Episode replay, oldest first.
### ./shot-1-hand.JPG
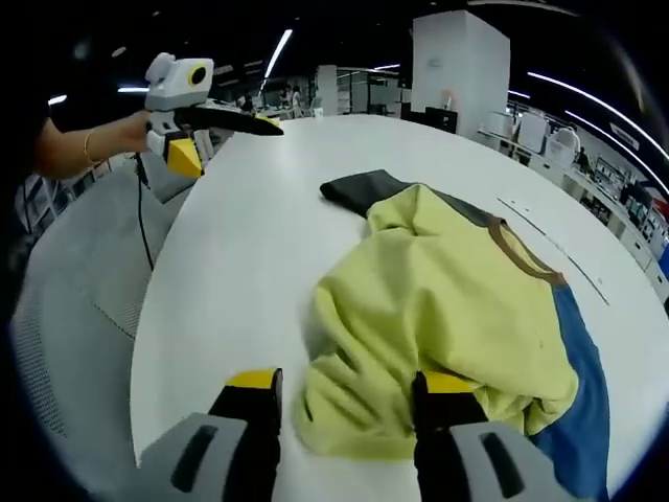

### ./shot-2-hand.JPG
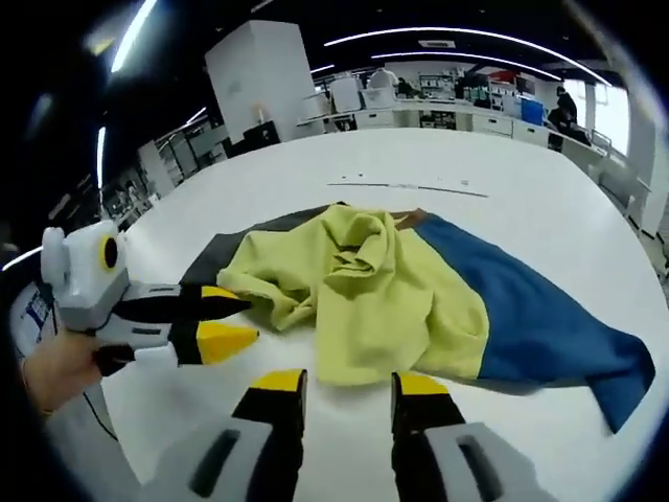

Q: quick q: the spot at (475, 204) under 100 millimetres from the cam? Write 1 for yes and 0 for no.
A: 0
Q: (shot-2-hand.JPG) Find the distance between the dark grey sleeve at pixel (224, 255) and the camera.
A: 274 millimetres.
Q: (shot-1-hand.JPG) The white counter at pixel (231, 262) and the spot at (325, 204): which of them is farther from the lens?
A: The spot at (325, 204).
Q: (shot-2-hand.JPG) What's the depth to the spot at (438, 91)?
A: 3417 millimetres.
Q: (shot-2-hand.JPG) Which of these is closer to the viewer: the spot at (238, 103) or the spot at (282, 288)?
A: The spot at (282, 288).
